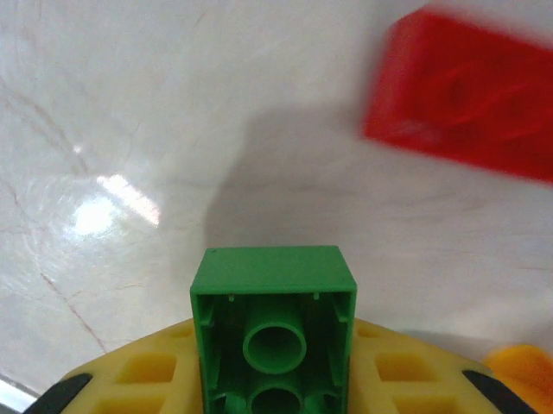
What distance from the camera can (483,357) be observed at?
0.130 meters

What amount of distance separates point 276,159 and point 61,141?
0.060m

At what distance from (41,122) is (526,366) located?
0.595 feet

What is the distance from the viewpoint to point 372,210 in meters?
0.108

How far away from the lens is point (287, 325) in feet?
0.224

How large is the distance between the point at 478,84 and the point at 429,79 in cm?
1.2

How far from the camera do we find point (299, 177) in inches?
4.04

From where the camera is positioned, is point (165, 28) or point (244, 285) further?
point (165, 28)

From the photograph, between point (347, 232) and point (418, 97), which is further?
point (347, 232)

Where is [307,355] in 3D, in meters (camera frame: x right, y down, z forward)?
(0.008, 0.035, 0.079)

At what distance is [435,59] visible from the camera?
78 mm

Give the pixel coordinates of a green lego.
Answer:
(274, 328)

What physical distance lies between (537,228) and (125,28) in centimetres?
14.3

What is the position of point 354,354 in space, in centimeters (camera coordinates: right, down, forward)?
(1.7, 3.0, 7.0)

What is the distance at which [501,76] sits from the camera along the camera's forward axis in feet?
0.262

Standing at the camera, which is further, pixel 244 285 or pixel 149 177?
pixel 149 177

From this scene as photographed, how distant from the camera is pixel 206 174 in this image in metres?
0.100

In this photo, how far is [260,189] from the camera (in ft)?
0.337
